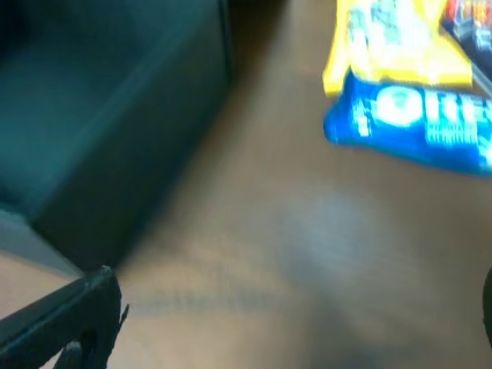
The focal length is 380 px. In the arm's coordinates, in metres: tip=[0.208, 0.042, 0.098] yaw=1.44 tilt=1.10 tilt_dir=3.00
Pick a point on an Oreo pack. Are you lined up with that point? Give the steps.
Oreo pack: at (472, 139)
Spot straight below the gripper: below the image
Gap right in the image ≈ 0.115 m
Gap up in the image ≈ 0.128 m
Image right, in the arm's axes = (cos(yaw), sin(yaw)) = (cos(1.44), sin(1.44)) = (0.130, 0.991)
Image up, in the arm's axes = (-sin(yaw), cos(yaw)) = (-0.991, 0.130)
Move = gap right × image right + gap up × image up = 0.115 × (0.130, 0.991) + 0.128 × (-0.991, 0.130) = (-0.112, 0.131) m
Goal = tip + move = (0.208, 0.042) + (-0.112, 0.131) = (0.096, 0.173) m
Distance to move = √((-0.112)² + 0.131²) = 0.172 m
Lined up (within 0.02 m)? 0.172 ≥ 0.02, so no
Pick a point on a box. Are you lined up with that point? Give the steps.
Box: at (58, 104)
Spot straight below the gripper: below the image
Gap right in the image ≈ -0.179 m
Gap up in the image ≈ 0.174 m
Image right, in the arm's axes = (cos(yaw), sin(yaw)) = (cos(1.44), sin(1.44)) = (0.130, 0.991)
Image up, in the arm's axes = (-sin(yaw), cos(yaw)) = (-0.991, 0.130)
Move = gap right × image right + gap up × image up = -0.179 × (0.130, 0.991) + 0.174 × (-0.991, 0.130) = (-0.196, -0.155) m
Goal = tip + move = (0.208, 0.042) + (-0.196, -0.155) = (0.012, -0.113) m
Distance to move = √((-0.196)² + (-0.155)²) = 0.250 m
Lined up (within 0.02 m)? 0.250 ≥ 0.02, so no
